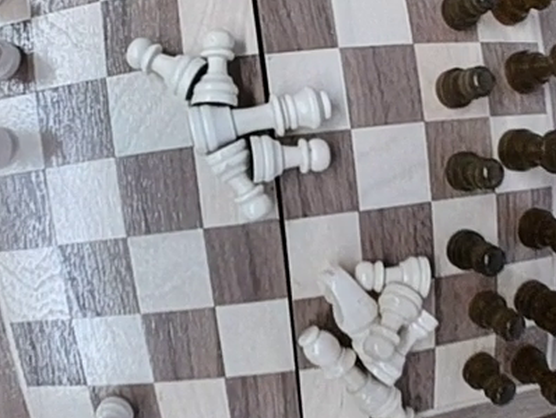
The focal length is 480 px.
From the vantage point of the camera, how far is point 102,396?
0.179m

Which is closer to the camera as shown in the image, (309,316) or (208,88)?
(208,88)

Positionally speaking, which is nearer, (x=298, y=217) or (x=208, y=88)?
(x=208, y=88)

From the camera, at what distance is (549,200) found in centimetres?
18.3

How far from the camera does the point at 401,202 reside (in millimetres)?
177

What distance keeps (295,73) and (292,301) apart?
0.280 ft

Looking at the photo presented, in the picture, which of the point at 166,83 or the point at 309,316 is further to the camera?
the point at 309,316

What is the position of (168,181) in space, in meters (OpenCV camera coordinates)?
(-0.040, -0.010, 0.170)

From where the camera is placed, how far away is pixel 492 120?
17.6cm

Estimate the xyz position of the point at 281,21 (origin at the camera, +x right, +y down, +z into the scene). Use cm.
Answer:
(0.2, -6.9, 16.6)

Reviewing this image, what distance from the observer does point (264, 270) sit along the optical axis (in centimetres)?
17.7

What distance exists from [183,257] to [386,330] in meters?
0.078

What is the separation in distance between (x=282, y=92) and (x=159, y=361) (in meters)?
0.114

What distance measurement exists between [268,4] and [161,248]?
0.099m

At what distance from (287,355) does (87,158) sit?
0.356 ft

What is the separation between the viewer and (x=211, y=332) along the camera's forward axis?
17.8 centimetres

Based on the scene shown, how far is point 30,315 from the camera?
17.3cm

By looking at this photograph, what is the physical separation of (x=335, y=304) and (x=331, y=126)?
0.210 ft

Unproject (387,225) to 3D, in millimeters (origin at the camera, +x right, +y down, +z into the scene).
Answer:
(42, 6, 178)

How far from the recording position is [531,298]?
176 millimetres

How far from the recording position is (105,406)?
17.4 cm
